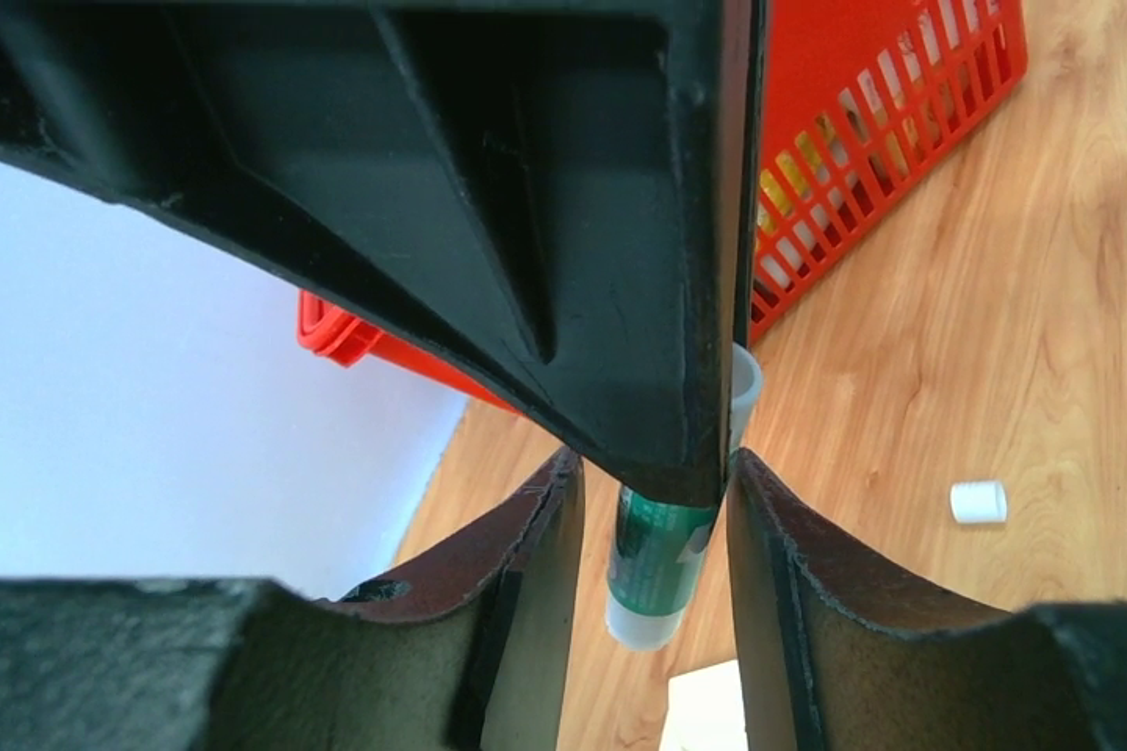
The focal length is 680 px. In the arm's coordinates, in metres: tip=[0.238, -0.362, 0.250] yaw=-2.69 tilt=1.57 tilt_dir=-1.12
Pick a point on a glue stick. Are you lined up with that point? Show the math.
Glue stick: at (664, 532)
Spot straight below the gripper: (990, 692)
Error right in the image ≈ 0.012 m (measured in the arm's xy plane; from this camera angle, the point appears left of the landing spot)
Error up in the image ≈ -0.026 m (measured in the arm's xy plane; from this camera angle, the point appears above the landing spot)
Image right, in the arm's axes = (cos(yaw), sin(yaw)) = (cos(-2.69), sin(-2.69)) = (-0.900, -0.436)
Image up, in the arm's axes = (-sin(yaw), cos(yaw)) = (0.436, -0.900)
Move = error right × image right + error up × image up = 0.012 × (-0.900, -0.436) + (-0.026) × (0.436, -0.900) = (-0.022, 0.018) m
Target = tip + move = (0.238, -0.362) + (-0.022, 0.018) = (0.216, -0.344) m
Distance to move = √((-0.022)² + 0.018²) = 0.028 m
Lined up (within 0.02 m)? 0.028 ≥ 0.02, so no
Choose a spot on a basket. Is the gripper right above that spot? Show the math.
Basket: at (889, 74)
Spot straight below the gripper: (990, 692)
Error right in the image ≈ 0.067 m (measured in the arm's xy plane; from this camera angle, the point appears left of the landing spot)
Error up in the image ≈ 0.302 m
Image right, in the arm's axes = (cos(yaw), sin(yaw)) = (cos(-2.69), sin(-2.69)) = (-0.900, -0.436)
Image up, in the arm's axes = (-sin(yaw), cos(yaw)) = (0.436, -0.900)
Move = error right × image right + error up × image up = 0.067 × (-0.900, -0.436) + 0.302 × (0.436, -0.900) = (0.071, -0.301) m
Target = tip + move = (0.238, -0.362) + (0.071, -0.301) = (0.309, -0.663) m
Distance to move = √(0.071² + (-0.301)²) = 0.309 m
Lined up (within 0.02 m)? 0.309 ≥ 0.02, so no
